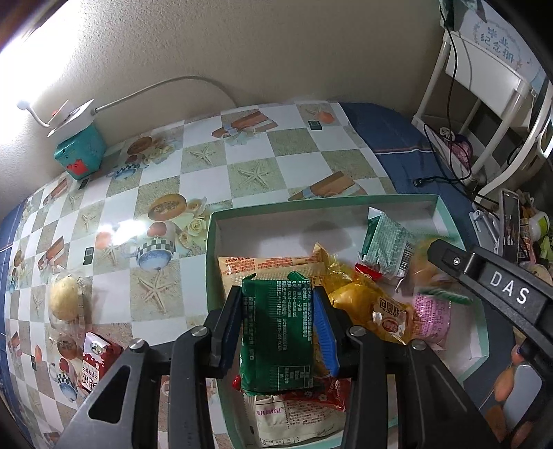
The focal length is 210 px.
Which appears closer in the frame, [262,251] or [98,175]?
[262,251]

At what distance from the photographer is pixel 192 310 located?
186 mm

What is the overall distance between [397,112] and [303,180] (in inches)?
14.62

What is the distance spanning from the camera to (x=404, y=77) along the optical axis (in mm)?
322

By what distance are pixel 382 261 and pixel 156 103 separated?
422 mm

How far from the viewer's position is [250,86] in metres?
0.315

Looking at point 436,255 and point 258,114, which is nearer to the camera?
point 436,255

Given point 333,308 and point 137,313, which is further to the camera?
point 137,313

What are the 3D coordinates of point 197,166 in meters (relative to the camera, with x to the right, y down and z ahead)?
(-0.110, -0.098, 0.272)

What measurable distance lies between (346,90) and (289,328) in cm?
46.4

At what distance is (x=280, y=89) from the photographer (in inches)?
13.11

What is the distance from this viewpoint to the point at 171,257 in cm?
21.1

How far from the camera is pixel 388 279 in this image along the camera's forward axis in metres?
0.188

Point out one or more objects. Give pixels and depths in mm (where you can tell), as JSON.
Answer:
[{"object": "yellow packet", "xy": [373, 307], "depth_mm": 135}, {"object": "dark green snack packet", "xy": [277, 332], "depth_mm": 102}, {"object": "wrapped yellow bun", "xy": [66, 304]}, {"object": "red-and-white carton", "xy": [95, 359]}, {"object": "power strip", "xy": [72, 120]}]

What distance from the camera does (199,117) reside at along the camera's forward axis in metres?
0.319

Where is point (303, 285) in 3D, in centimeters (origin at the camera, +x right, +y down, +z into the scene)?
(1.5, 2.6, 11.0)

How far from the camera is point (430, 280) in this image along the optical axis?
0.140 metres

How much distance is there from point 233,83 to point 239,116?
72mm
